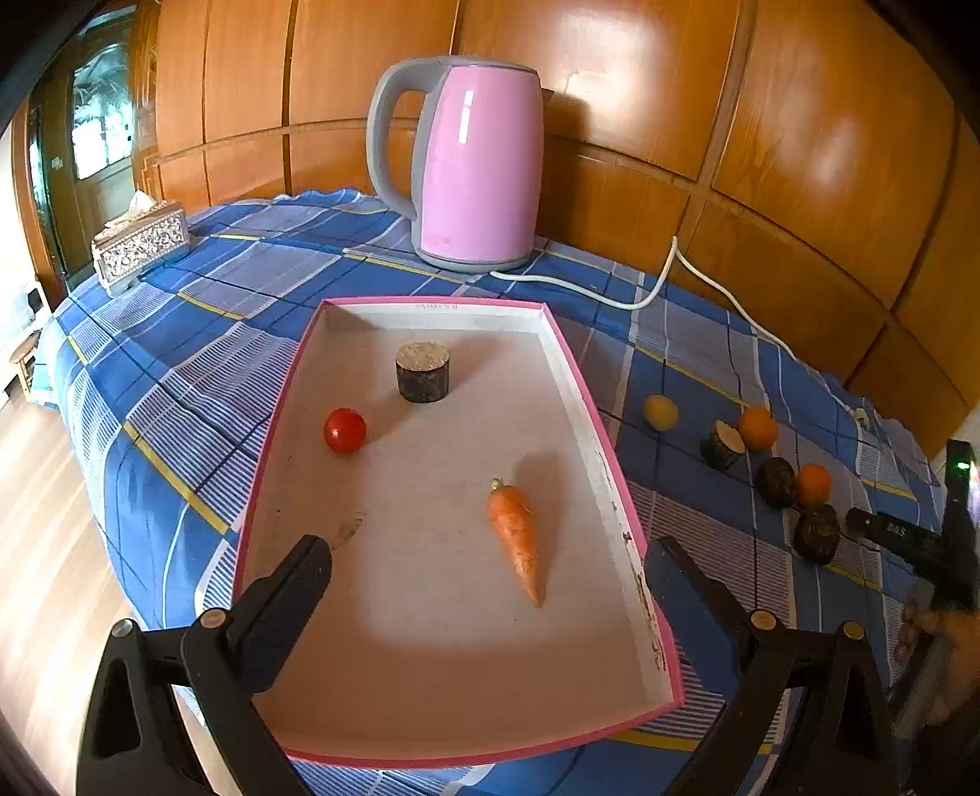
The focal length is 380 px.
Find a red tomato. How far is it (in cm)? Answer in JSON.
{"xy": [345, 430], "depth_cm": 19.6}
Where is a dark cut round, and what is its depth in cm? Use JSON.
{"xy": [423, 372], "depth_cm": 22.3}
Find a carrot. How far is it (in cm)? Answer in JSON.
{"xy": [516, 539], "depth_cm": 17.1}
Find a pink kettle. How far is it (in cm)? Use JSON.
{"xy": [472, 166], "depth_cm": 29.7}
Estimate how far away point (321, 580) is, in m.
0.092
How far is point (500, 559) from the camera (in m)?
0.178
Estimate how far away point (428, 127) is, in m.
0.277
